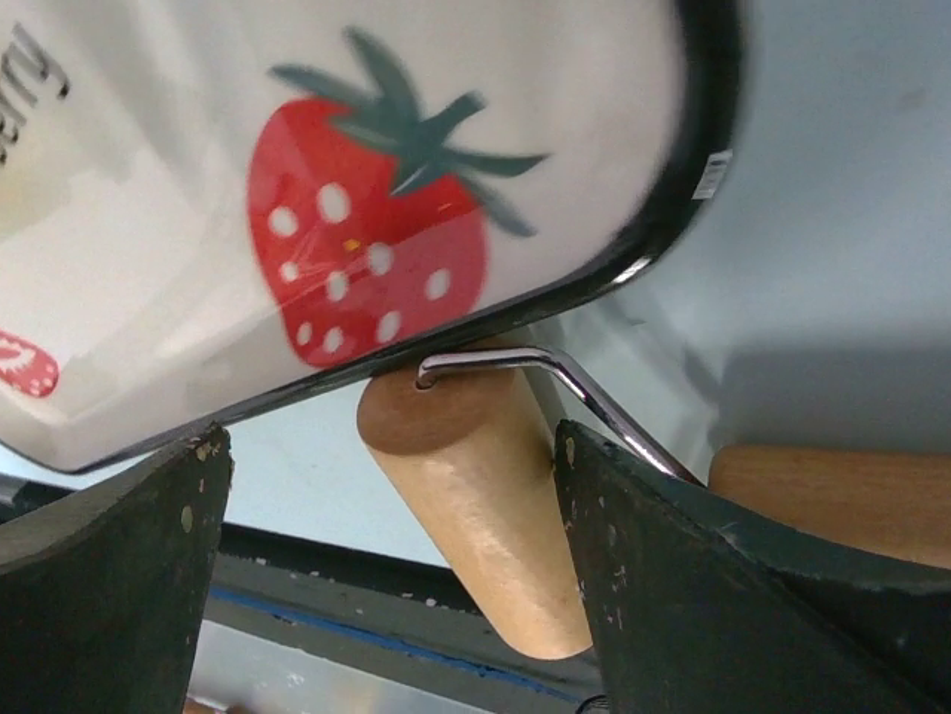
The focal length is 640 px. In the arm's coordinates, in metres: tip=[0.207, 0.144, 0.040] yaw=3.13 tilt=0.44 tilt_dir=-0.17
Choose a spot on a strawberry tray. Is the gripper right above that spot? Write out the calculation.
Strawberry tray: at (306, 186)
Spot straight below the gripper: (390, 433)
Gap right in the picture ≈ -0.032 m
Gap up in the picture ≈ 0.044 m
Picture right, in the arm's axes = (cos(yaw), sin(yaw)) = (cos(3.13), sin(3.13)) = (-1.000, 0.012)
Picture up, in the arm's axes = (-sin(yaw), cos(yaw)) = (-0.012, -1.000)
Move = gap right · picture right + gap up · picture up = -0.032 · (-1.000, 0.012) + 0.044 · (-0.012, -1.000) = (0.031, -0.044) m
Goal = tip + move = (0.207, 0.144) + (0.031, -0.044) = (0.238, 0.100) m
Length of the move = √(0.031² + (-0.044)²) = 0.054 m
Lined up (within 0.02 m)? 0.054 ≥ 0.02, so no
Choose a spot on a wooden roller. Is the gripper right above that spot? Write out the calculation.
Wooden roller: at (455, 438)
Spot straight below the gripper: (390, 433)
Gap right in the picture ≈ 0.018 m
Gap up in the picture ≈ 0.017 m
Picture right, in the arm's axes = (cos(yaw), sin(yaw)) = (cos(3.13), sin(3.13)) = (-1.000, 0.012)
Picture up, in the arm's axes = (-sin(yaw), cos(yaw)) = (-0.012, -1.000)
Move = gap right · picture right + gap up · picture up = 0.018 · (-1.000, 0.012) + 0.017 · (-0.012, -1.000) = (-0.018, -0.017) m
Goal = tip + move = (0.207, 0.144) + (-0.018, -0.017) = (0.189, 0.127) m
Length of the move = √((-0.018)² + (-0.017)²) = 0.025 m
Lined up (within 0.02 m)? 0.025 ≥ 0.02, so no
